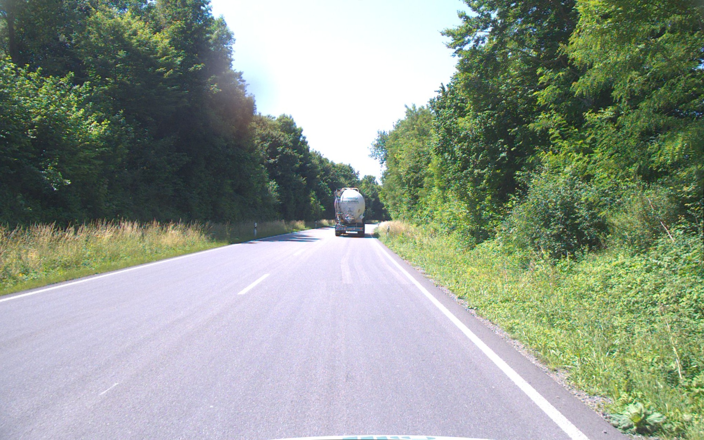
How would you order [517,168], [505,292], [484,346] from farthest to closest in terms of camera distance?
[517,168], [505,292], [484,346]

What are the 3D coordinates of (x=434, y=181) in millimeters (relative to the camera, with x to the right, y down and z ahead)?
(6211, -2715, 48041)

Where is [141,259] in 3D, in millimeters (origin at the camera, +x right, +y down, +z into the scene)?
(-7217, 1379, 19759)

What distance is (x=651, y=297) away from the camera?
10.2 meters

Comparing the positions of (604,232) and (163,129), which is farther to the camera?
(163,129)

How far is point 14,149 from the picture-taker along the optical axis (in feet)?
65.1

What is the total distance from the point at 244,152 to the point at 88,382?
44094mm

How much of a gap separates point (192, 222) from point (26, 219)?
1469 centimetres

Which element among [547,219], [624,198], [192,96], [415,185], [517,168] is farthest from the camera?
[415,185]

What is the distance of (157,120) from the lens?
40.1 m

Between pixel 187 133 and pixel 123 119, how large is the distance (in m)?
8.48

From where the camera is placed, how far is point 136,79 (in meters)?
34.9

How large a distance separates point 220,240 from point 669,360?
3018 cm

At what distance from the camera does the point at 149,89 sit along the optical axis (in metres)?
34.7

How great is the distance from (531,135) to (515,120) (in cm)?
237

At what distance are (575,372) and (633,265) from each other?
7027 millimetres

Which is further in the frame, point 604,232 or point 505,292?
point 604,232

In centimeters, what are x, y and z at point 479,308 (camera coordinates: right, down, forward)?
(219, 158, 1063)

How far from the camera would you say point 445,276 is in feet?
52.3

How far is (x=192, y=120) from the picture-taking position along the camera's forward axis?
129ft

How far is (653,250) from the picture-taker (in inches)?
481

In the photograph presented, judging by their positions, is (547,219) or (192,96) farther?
(192,96)

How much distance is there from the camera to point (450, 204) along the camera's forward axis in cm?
3717
